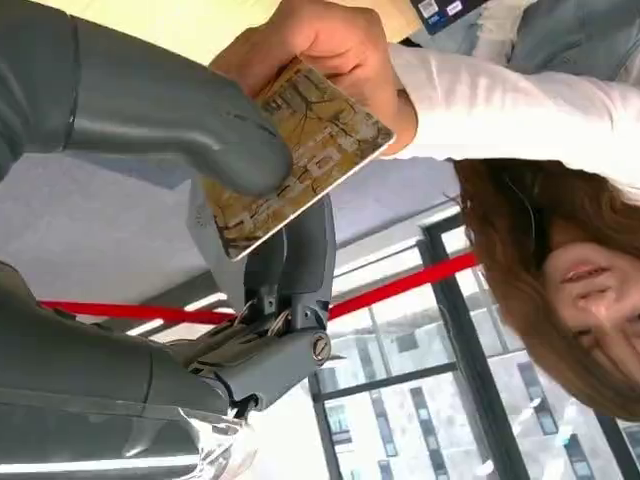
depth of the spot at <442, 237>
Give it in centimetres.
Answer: Approximately 361.4 centimetres.
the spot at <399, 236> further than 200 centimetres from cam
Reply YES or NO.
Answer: YES
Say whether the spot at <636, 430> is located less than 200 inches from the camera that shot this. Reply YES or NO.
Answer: YES
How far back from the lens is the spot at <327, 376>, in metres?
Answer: Roughly 3.899 metres.
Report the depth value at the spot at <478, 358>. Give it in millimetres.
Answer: Roughly 3243 millimetres.
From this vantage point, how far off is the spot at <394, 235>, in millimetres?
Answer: Estimated at 3564 millimetres.
